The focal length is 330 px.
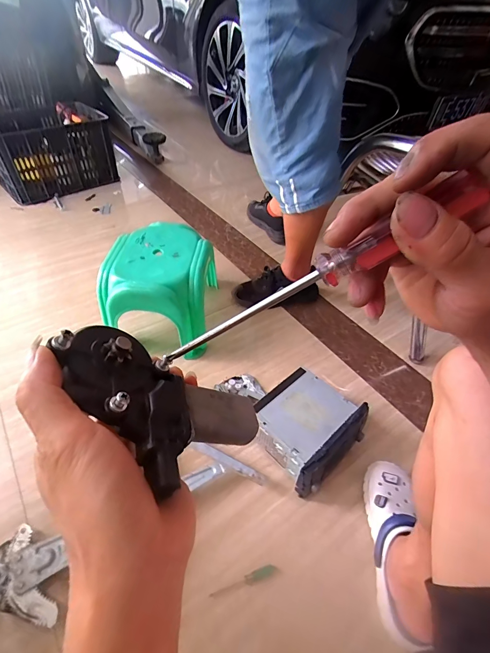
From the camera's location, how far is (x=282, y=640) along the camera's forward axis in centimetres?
54.8

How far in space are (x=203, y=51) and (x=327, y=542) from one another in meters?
1.918

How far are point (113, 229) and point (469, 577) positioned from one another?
1.377 metres

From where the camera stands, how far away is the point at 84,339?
0.698 ft

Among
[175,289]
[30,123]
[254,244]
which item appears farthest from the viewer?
[30,123]

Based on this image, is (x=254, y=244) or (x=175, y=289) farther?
(x=254, y=244)

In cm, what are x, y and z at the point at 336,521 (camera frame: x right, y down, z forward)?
(18.5, 39.1, 66.4)

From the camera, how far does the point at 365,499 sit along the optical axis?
669 mm

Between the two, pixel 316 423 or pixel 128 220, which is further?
pixel 128 220

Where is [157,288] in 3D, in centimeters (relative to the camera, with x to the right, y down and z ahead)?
(-20.5, -8.9, 78.0)

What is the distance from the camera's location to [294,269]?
0.991m

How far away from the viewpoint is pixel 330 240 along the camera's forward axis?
0.171m

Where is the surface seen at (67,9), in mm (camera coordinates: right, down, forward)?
(-790, -1414, 1475)

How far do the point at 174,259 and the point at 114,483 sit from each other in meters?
0.754

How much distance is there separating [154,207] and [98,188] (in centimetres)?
31.7

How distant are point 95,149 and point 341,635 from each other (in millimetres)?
1732

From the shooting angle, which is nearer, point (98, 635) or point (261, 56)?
point (98, 635)

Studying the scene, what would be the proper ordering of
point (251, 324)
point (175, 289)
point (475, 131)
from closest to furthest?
point (475, 131) < point (175, 289) < point (251, 324)

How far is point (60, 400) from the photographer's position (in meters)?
0.169

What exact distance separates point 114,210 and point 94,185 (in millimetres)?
227

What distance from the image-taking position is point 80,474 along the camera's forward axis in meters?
0.154

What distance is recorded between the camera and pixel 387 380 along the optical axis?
89.8 centimetres

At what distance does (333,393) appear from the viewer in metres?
0.733
